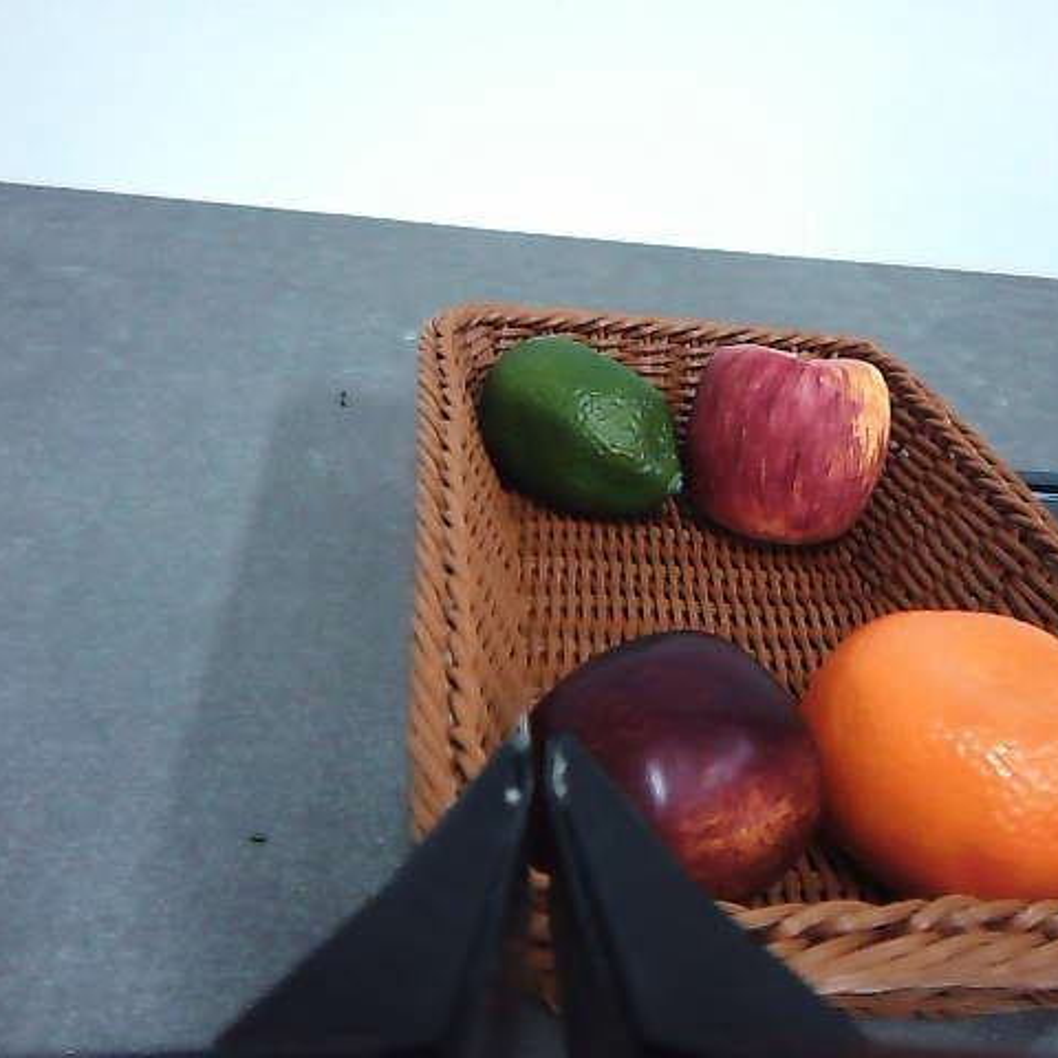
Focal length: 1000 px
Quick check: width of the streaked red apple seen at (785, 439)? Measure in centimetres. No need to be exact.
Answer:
7 cm
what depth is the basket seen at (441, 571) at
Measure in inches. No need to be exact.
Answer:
10 in
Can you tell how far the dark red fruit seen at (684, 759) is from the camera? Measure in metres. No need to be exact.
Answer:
0.20 m
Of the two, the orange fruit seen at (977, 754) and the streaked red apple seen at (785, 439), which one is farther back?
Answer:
the streaked red apple
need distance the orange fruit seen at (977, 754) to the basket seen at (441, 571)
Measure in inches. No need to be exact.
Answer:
5 in
